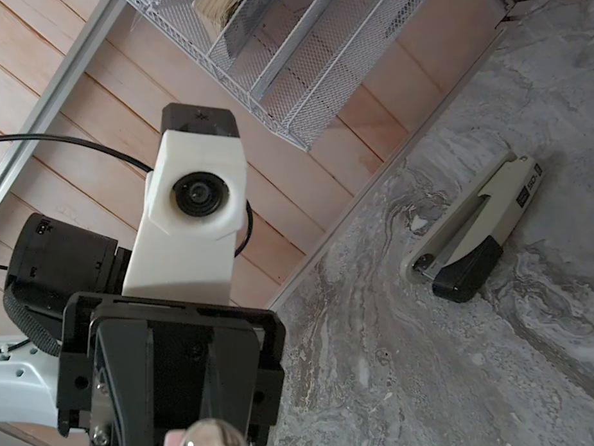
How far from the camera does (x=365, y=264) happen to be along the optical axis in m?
0.593

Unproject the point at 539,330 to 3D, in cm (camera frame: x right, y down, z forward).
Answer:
(18.4, 8.1, 41.3)

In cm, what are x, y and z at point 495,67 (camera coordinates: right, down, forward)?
(23.2, -18.0, 63.3)

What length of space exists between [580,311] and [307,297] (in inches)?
12.00

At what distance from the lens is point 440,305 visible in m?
0.484

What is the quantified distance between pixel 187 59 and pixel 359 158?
300mm

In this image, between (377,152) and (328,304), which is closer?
(328,304)

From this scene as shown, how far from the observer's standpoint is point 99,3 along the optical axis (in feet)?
1.636

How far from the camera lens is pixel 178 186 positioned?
0.530 feet

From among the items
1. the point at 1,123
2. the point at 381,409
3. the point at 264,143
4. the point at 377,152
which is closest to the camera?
the point at 381,409

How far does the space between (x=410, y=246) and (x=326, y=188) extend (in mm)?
200

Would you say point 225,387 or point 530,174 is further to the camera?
point 530,174

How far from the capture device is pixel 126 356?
142 millimetres

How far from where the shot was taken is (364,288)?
0.568 m

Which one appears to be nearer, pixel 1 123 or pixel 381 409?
pixel 381 409

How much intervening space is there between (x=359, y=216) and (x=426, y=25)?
0.270 meters

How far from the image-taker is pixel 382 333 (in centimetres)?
51.0

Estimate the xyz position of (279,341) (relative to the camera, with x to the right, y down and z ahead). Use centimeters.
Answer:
(-0.9, 4.6, 18.2)

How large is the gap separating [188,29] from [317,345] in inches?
15.62

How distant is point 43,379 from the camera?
0.894ft

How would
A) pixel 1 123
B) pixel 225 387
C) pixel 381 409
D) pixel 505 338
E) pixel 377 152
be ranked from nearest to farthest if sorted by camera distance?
pixel 225 387, pixel 505 338, pixel 381 409, pixel 1 123, pixel 377 152

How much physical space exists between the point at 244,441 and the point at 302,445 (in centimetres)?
43.8

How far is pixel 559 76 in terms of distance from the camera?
1.804 ft
